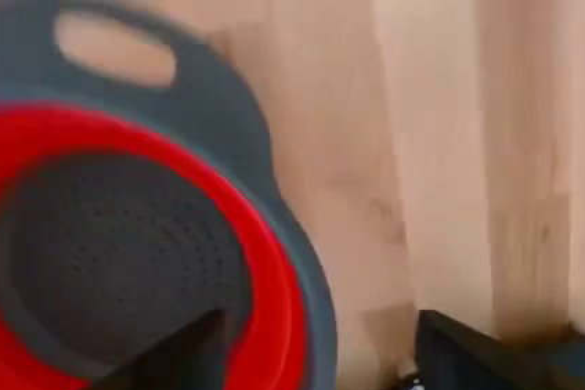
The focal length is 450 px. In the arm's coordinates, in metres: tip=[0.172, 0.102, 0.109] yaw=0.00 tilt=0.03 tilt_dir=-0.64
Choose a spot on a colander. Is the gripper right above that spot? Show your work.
Colander: pixel (75, 263)
Where the gripper would land: (309, 256)
Offset right in the image ≈ -0.103 m
Offset up in the image ≈ -0.025 m
Image right, in the arm's axes = (cos(yaw), sin(yaw)) = (cos(0.00), sin(0.00)) = (1.000, 0.000)
Image up, in the arm's axes = (-sin(yaw), cos(yaw)) = (0.000, 1.000)
Move = offset right * image right + offset up * image up = -0.103 * (1.000, 0.000) + (-0.025) * (0.000, 1.000) = (-0.103, -0.025) m
Target = tip + move = (0.172, 0.102) + (-0.103, -0.025) = (0.069, 0.077) m
Distance to move = sqrt((-0.103)^2 + (-0.025)^2) = 0.106 m
Lined up (within 0.02 m)? 0.106 >= 0.02, so no
